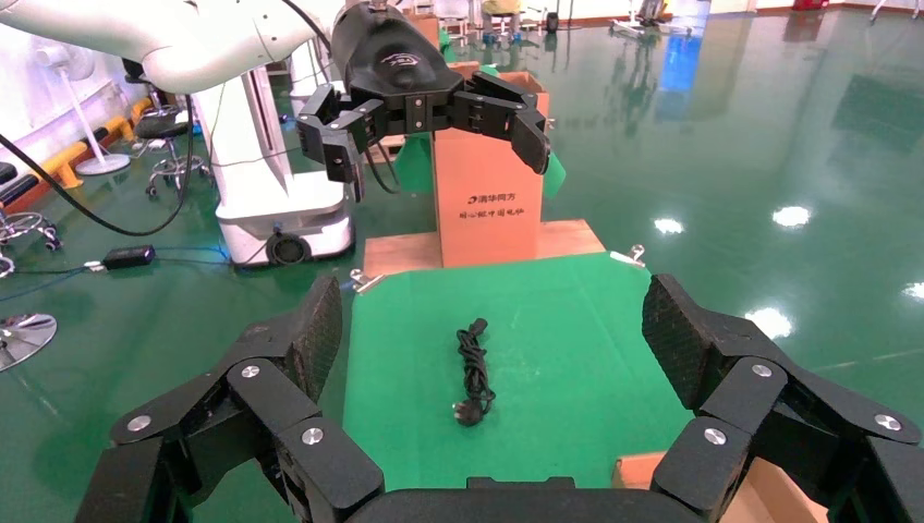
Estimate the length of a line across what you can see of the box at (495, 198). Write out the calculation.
Actual size ~ 39.8 cm
Opposite edges: (436, 198), (540, 198)
Apparent size = 540 - 436 = 104 px
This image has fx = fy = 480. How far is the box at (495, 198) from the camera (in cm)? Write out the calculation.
Depth = focal length * actual size / apparent size = 480 * 39.8 / 104 = 183.7 cm
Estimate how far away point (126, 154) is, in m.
3.562
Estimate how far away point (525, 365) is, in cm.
77.4
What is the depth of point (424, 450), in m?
0.650
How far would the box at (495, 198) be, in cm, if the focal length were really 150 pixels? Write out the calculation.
Depth = focal length * actual size / apparent size = 150 * 39.8 / 104 = 57.4 cm
